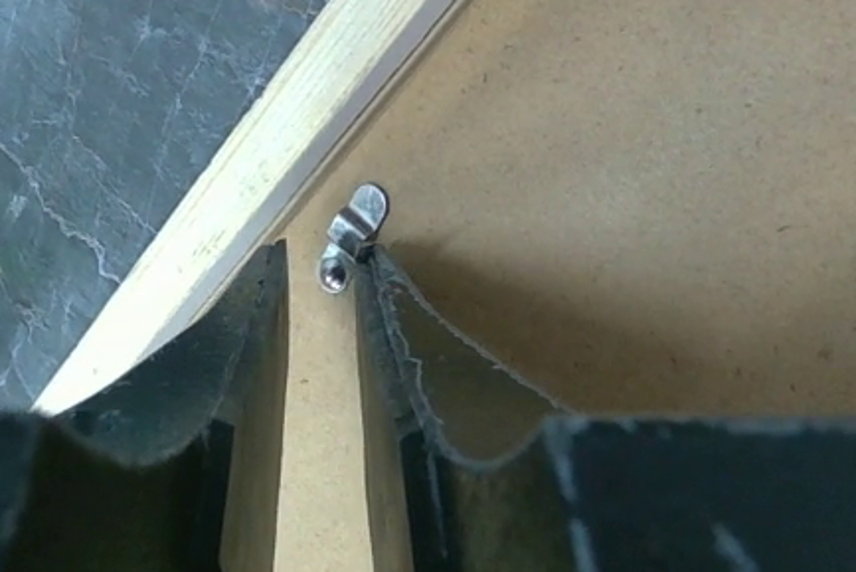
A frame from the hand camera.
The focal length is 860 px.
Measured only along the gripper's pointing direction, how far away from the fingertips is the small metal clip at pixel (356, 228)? The approach-axis offset between the TCP and the small metal clip at pixel (356, 228) is 7mm.
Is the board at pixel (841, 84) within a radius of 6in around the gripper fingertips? Yes
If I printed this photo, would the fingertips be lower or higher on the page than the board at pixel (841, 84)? The fingertips are lower in the photo.
